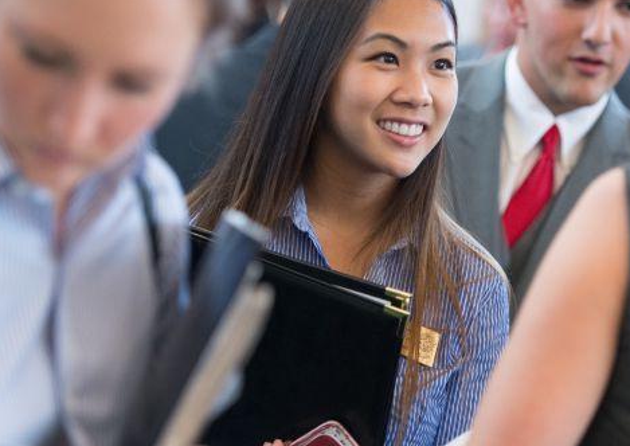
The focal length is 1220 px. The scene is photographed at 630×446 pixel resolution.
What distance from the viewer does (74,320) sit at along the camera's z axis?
1.09m

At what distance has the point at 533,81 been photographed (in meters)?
3.20

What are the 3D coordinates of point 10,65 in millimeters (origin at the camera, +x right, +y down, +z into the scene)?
(-244, -127, 981)

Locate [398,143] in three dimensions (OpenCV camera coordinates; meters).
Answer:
(0.16, -0.15, 2.27)

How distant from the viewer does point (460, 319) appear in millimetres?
2212

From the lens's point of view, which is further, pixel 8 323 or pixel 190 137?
pixel 190 137

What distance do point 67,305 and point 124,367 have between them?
0.08m

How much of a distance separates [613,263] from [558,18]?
6.63ft

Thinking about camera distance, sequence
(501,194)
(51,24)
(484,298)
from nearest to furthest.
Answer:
(51,24)
(484,298)
(501,194)

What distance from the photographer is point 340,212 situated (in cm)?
234

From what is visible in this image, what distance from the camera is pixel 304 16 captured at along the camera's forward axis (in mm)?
2343

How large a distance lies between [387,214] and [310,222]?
15cm

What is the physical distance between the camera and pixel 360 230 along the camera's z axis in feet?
7.67

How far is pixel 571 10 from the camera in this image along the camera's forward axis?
3.22m

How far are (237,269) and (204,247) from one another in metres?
0.64

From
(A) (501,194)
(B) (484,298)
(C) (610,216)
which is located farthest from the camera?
(A) (501,194)

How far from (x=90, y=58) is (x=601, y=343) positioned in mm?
667

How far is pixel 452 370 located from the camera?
218cm

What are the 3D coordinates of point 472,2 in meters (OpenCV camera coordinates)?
(0.97, -1.36, 7.42)

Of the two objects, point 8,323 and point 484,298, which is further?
point 484,298

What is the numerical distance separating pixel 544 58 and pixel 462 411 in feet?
4.23

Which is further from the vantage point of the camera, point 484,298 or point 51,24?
point 484,298

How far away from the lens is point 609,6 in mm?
3205
